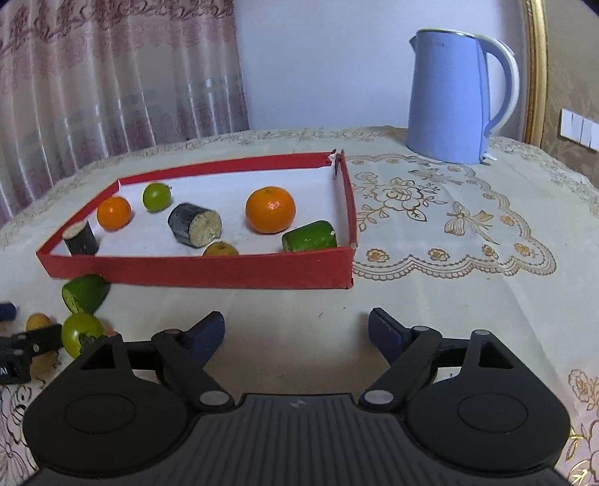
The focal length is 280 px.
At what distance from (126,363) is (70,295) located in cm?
15.0

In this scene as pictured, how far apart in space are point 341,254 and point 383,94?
98.0 cm

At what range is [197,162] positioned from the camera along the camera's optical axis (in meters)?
0.45

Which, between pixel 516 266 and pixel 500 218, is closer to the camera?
pixel 516 266

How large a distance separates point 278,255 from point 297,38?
1.14 m

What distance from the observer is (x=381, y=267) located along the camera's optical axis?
7.84 inches

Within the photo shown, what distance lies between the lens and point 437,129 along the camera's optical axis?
376mm

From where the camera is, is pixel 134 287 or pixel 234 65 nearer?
pixel 134 287

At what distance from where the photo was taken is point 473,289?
0.17 m

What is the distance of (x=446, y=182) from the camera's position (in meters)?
0.31

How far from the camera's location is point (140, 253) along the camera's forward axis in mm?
233

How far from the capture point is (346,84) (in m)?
0.94

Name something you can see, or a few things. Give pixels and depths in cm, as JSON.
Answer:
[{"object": "white floor", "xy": [147, 238], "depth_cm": 25.3}, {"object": "small round green fruit", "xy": [156, 196], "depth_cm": 28.2}, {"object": "pale blue electric kettle", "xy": [449, 97], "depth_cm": 34.0}, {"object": "small yellowish fruit", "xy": [220, 249], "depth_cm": 18.6}]

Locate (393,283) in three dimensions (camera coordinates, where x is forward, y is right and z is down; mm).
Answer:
(184, 66, 24)

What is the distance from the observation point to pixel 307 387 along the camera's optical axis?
0.13 metres

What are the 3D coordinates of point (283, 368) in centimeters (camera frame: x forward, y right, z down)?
(13.8, -0.7, 6.3)

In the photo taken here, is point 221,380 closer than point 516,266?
Yes

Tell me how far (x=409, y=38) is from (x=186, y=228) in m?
1.00
